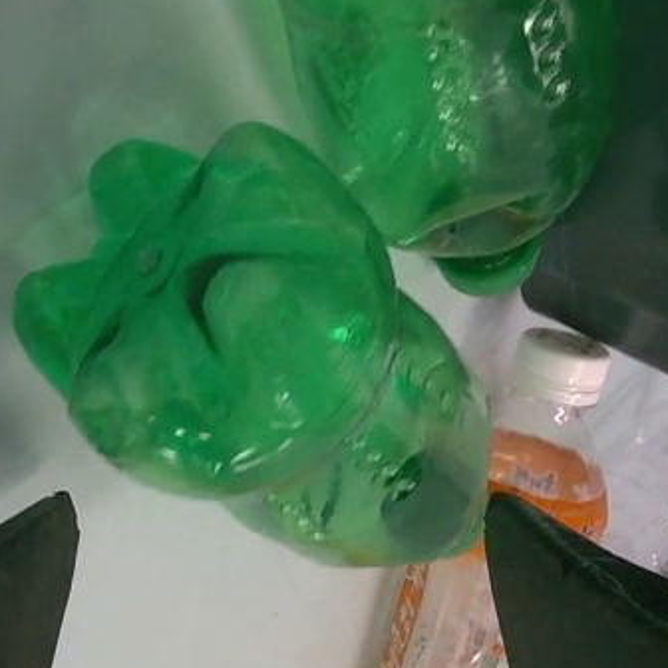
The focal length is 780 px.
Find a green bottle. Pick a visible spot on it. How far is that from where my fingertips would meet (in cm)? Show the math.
Where the fingertips would meet: pixel (275, 504), depth ≈ 14.9 cm
Green bottle: pixel (235, 350), depth ≈ 11.1 cm
Forward = object depth - fingertip depth = 11.1 - 14.9 = -3.8 cm
Right of the fingertips ≈ -0.5 cm
Down from the fingertips ≈ -2.6 cm
Total distance = √(forward² + right² + down²) = √((-3.8)² + (-0.5)² + (-2.6)²) = 4.6 cm
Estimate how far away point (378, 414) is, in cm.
13.4
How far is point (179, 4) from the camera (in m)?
0.135
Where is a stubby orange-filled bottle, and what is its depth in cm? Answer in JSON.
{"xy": [545, 454], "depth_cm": 26.3}
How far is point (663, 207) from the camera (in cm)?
20.4
